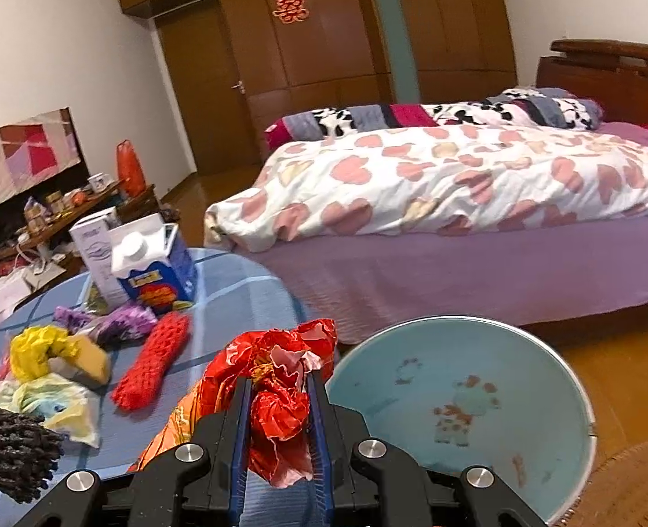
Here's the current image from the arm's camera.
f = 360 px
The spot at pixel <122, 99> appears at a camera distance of 259 centimetres.
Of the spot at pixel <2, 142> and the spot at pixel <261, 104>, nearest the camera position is the spot at pixel <2, 142>.
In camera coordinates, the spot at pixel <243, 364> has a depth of 11 centimetres.
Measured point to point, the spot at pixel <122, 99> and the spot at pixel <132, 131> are 33 centimetres apart.
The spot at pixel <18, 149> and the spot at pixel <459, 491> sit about 208 centimetres from each other.
